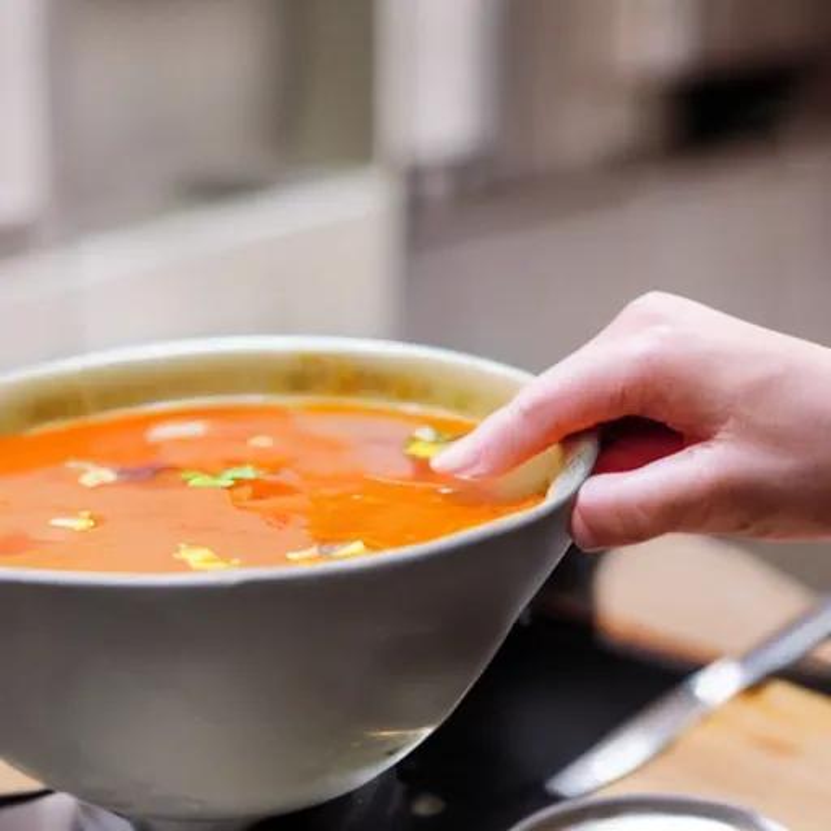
Q: Give an estimate of the overall length of the green herb flake at (221, 477).
A: approx. 26 mm
